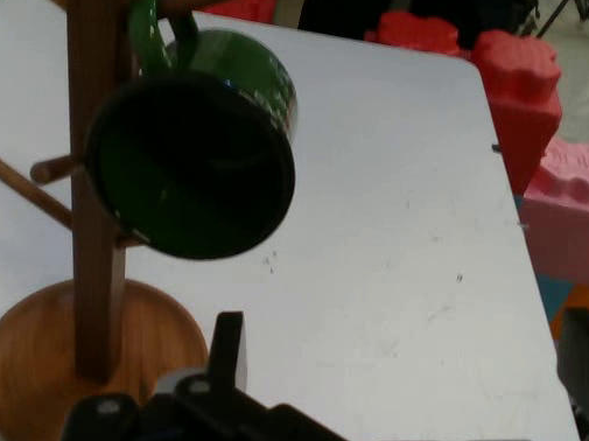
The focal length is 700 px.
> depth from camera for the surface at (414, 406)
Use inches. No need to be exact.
Its depth is about 20 in.
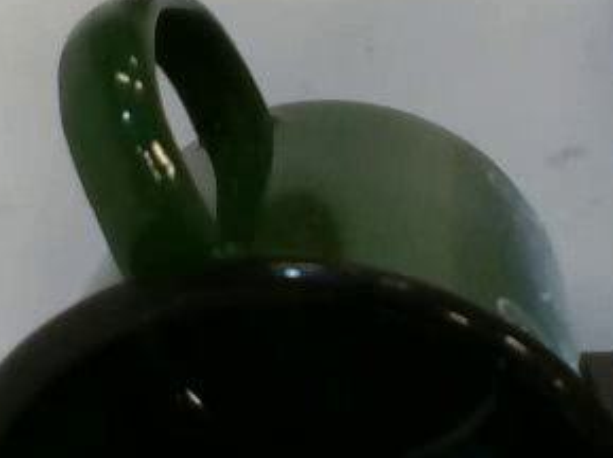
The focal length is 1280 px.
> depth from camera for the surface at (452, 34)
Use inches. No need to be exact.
Its depth is about 11 in.
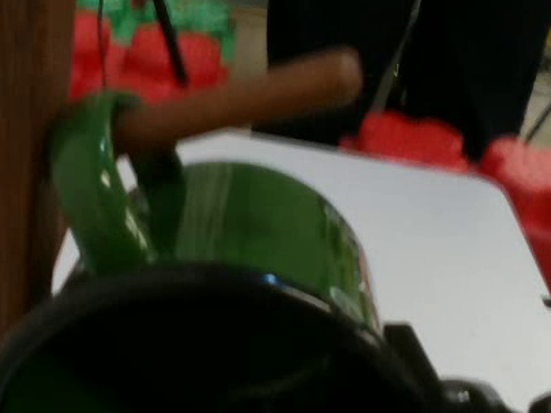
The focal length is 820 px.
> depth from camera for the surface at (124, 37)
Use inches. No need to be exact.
Its depth is about 48 in.
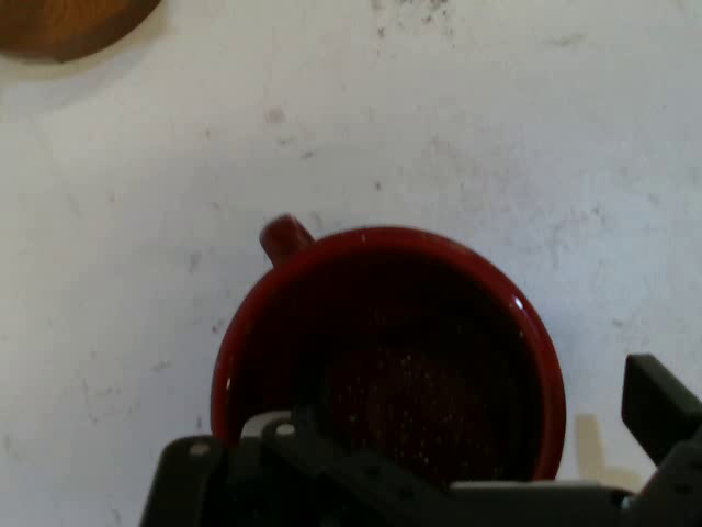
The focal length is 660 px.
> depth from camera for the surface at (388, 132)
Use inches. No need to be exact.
Its depth is about 12 in.
